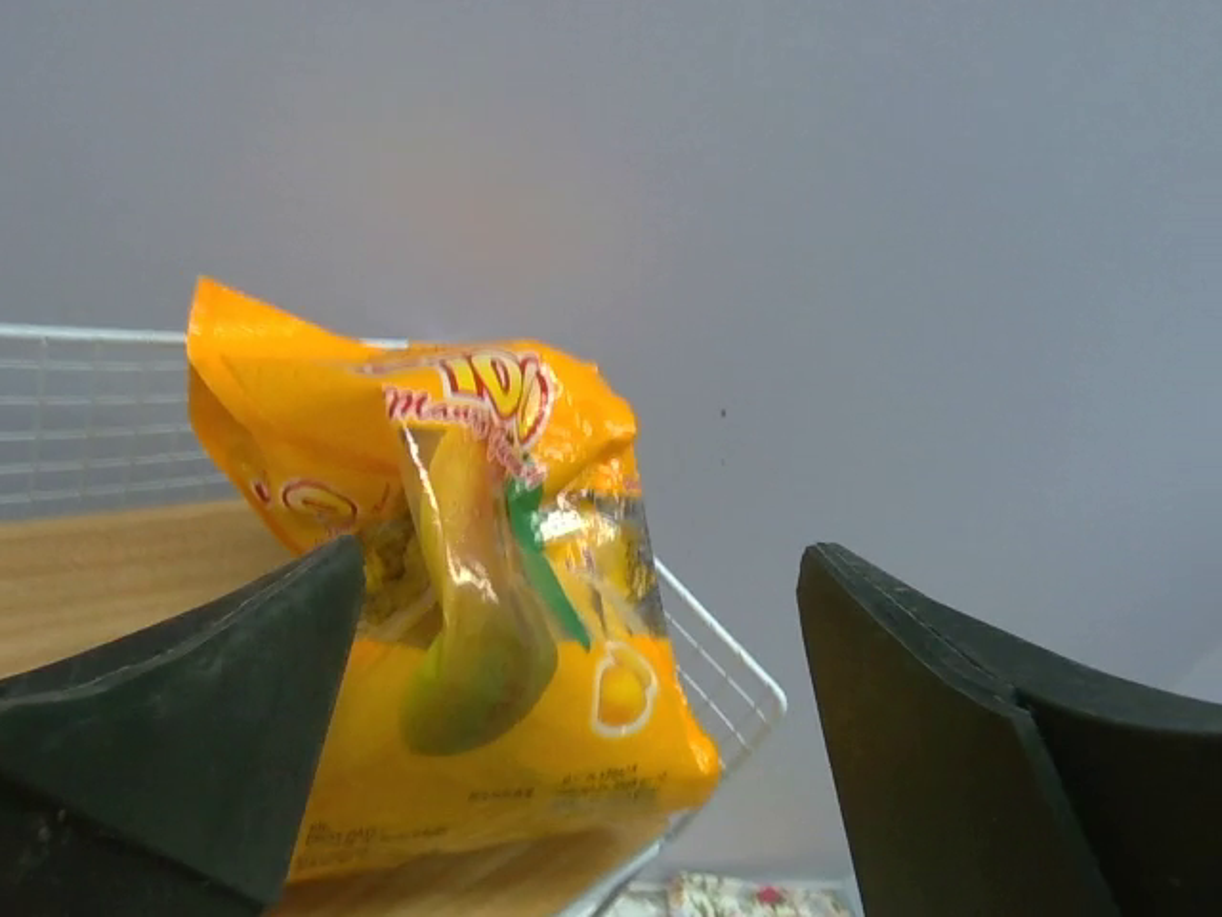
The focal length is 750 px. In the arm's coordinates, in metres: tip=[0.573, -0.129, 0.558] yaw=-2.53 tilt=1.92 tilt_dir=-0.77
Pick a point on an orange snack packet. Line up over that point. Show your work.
Orange snack packet: at (487, 610)
Where the gripper would land: (529, 655)
Offset right in the picture: about -0.012 m
Offset up in the picture: about 0.001 m
Picture right, in the arm's axes = (cos(yaw), sin(yaw)) = (cos(-2.53), sin(-2.53)) = (-0.819, -0.574)
Picture up, in the arm's axes = (-sin(yaw), cos(yaw)) = (0.574, -0.819)
Move = offset right * picture right + offset up * picture up = -0.012 * (-0.819, -0.574) + 0.001 * (0.574, -0.819) = (0.010, 0.006) m
New position = tip + move = (0.573, -0.129) + (0.010, 0.006) = (0.583, -0.123) m
Distance to move = sqrt(0.010^2 + 0.006^2) = 0.012 m
Lined up before the move (within 0.02 m)? 0.012 < 0.02, so yes
